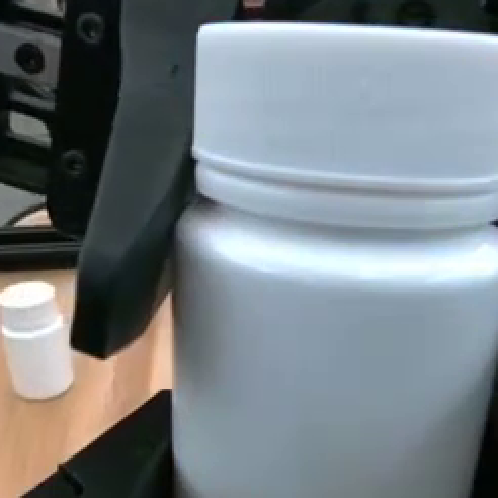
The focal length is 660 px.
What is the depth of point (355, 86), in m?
0.062
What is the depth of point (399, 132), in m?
0.063
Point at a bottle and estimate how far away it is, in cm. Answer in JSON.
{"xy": [345, 260], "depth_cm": 6.6}
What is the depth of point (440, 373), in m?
0.071
